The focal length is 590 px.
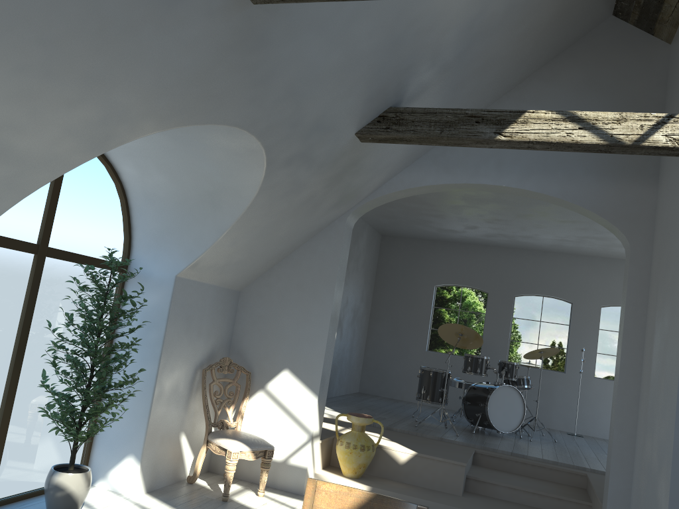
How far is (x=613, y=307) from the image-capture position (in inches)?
385

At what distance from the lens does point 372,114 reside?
450 cm

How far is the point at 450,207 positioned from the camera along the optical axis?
8.01 m

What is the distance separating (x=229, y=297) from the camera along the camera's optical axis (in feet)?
19.3

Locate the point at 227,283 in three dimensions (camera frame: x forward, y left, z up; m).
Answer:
(5.70, 1.09, -0.28)

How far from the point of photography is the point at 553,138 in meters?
4.12

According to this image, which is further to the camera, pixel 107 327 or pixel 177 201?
pixel 177 201

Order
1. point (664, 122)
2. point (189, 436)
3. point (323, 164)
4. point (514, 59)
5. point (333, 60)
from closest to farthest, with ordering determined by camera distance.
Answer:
point (333, 60) < point (664, 122) < point (323, 164) < point (514, 59) < point (189, 436)

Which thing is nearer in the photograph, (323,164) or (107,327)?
(107,327)

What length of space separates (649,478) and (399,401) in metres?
6.34

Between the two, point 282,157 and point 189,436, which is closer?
point 282,157

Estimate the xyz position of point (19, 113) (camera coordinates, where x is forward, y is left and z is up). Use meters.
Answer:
(2.69, 1.47, 0.65)

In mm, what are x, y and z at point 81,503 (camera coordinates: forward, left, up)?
(4173, 1828, -1767)

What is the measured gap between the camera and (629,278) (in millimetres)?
4975

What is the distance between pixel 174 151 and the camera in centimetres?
440

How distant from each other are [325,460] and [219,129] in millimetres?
3753

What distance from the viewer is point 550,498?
5.76 meters

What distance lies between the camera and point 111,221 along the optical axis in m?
4.91

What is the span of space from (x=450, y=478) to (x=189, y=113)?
172 inches

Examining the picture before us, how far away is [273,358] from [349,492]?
12.1 ft

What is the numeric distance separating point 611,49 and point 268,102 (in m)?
3.48

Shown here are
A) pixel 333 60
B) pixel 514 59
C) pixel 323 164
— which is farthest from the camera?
pixel 514 59

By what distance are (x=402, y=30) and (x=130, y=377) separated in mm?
3191
